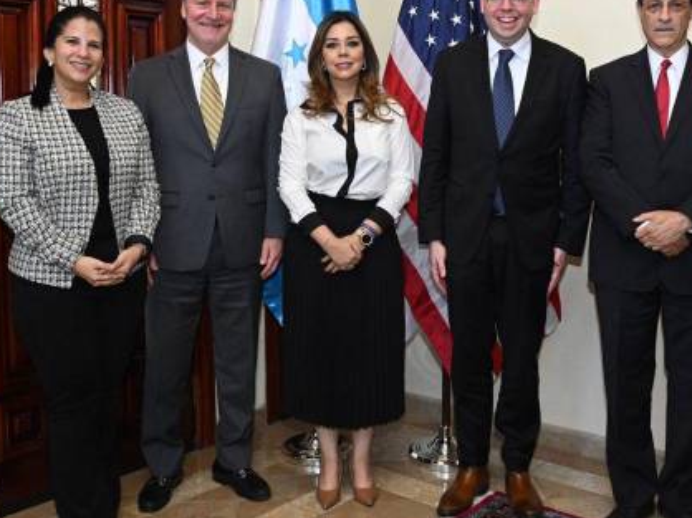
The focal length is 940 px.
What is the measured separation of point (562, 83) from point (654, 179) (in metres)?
0.43

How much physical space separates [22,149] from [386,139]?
1.12m

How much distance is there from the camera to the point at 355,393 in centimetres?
312

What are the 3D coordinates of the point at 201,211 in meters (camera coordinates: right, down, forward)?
(-0.48, -0.16, 3.09)

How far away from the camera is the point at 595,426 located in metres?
3.72

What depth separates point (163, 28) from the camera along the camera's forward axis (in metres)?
3.45

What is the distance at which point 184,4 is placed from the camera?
10.1ft

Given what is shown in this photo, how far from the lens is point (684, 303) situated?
284cm

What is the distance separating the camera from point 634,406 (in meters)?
2.97

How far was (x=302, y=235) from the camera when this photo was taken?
10.2 feet

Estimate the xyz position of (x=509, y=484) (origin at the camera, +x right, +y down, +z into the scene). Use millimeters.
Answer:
(547, 754, 3161)

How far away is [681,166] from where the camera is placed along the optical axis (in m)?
2.77

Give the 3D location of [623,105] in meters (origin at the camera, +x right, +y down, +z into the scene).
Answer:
(0.85, -0.47, 2.84)

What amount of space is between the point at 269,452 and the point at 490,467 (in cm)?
87

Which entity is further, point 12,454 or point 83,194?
point 12,454

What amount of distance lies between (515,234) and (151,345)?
1.28 metres

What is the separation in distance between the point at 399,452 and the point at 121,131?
1726 millimetres

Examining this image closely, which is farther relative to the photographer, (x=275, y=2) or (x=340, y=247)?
(x=275, y=2)

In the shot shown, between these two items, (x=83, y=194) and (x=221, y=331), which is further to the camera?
(x=221, y=331)

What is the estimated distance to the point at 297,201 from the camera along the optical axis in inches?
119

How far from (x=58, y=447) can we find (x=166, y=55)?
131 cm
